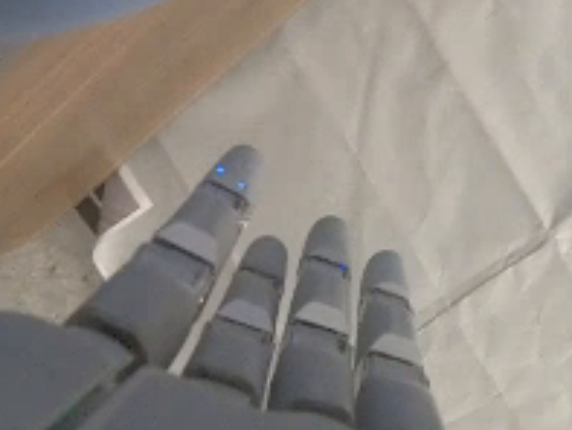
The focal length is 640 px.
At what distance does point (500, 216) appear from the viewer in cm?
51.5

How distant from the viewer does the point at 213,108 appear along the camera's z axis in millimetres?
587

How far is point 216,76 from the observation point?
565 mm

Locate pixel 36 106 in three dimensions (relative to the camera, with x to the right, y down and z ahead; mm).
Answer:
(-142, -57, 403)

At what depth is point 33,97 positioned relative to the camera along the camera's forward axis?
0.390 metres

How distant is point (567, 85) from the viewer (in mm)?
488

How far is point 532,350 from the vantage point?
52.2cm

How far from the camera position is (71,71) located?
394 mm

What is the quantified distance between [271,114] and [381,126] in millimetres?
97

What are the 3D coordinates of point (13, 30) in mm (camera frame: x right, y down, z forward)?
(-101, -63, 266)

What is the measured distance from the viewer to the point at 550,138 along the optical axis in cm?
49.5

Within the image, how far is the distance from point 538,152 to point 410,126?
0.106 metres

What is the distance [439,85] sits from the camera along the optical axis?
52.2 centimetres

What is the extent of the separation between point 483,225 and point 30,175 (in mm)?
350

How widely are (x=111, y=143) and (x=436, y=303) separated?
0.296 meters

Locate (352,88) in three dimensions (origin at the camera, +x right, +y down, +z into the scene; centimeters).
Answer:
(5.9, -9.7, 54.6)
